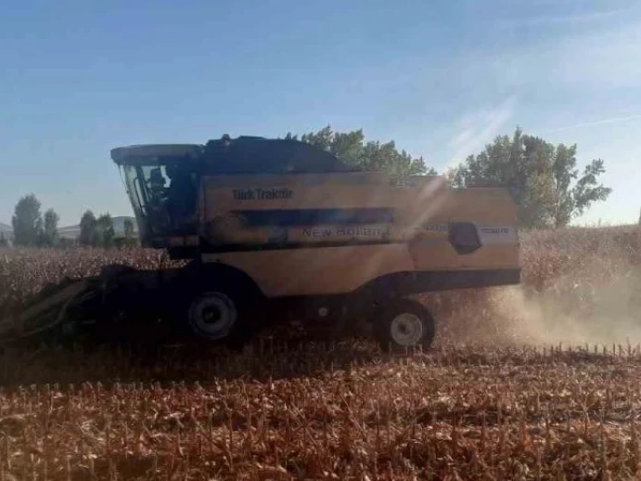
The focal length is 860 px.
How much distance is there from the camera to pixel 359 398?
7.08m

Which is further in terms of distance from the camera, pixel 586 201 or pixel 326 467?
pixel 586 201

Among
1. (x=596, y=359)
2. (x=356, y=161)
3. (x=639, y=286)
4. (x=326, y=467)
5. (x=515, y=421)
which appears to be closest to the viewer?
(x=326, y=467)

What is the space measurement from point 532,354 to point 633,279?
7382 millimetres

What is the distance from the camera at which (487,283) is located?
11.4 metres

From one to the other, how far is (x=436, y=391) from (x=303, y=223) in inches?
141

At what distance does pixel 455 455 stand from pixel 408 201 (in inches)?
229

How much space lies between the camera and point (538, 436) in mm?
5887

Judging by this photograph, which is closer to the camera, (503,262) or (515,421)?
(515,421)

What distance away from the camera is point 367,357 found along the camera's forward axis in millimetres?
10276

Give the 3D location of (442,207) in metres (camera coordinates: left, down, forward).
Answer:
(-1.52, -0.41, 11.14)

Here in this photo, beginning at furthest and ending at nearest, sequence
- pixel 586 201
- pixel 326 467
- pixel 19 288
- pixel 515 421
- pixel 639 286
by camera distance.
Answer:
pixel 586 201, pixel 639 286, pixel 19 288, pixel 515 421, pixel 326 467

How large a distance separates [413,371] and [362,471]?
3.86 m

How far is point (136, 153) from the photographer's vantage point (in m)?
11.0

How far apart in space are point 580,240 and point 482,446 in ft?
64.0

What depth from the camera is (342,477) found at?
5.01 metres

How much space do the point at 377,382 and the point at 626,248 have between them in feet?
47.8

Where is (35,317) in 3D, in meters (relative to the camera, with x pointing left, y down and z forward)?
(3.51, 0.95, 10.27)

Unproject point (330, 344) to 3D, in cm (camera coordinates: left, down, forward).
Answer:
(-12, 132, 1103)

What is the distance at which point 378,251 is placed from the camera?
35.7ft

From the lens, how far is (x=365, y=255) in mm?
10828

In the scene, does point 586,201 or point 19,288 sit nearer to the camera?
point 19,288

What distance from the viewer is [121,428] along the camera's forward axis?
596cm
